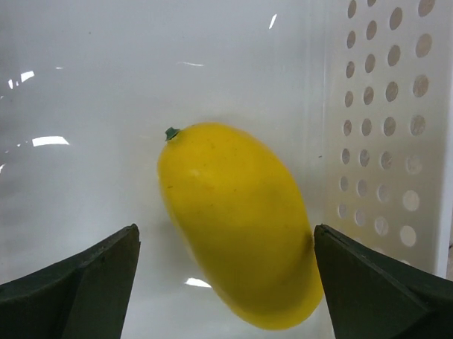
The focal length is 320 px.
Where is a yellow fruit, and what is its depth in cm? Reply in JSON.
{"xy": [230, 192], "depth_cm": 12.6}
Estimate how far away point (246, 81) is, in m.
0.177
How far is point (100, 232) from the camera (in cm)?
17.2
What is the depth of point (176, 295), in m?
0.186
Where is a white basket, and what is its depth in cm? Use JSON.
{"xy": [42, 118], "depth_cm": 16.0}
